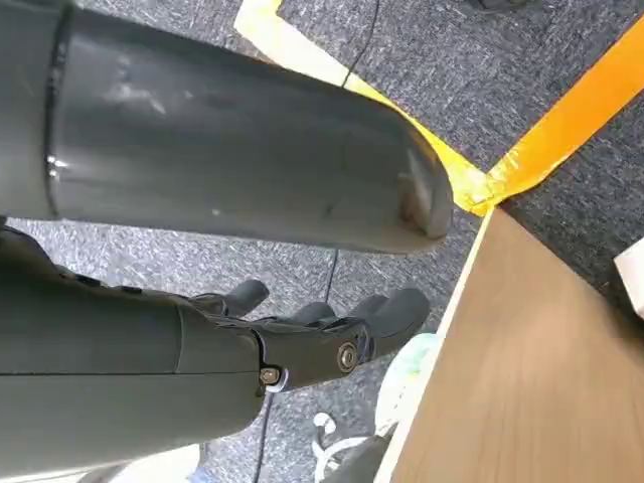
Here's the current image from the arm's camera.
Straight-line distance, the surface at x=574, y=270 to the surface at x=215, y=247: 62.9 centimeters.
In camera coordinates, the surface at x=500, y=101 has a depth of 58.4 centimeters.
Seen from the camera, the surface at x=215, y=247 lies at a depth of 88.2 centimeters.
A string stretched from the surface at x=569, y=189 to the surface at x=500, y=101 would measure 14.8 centimeters.
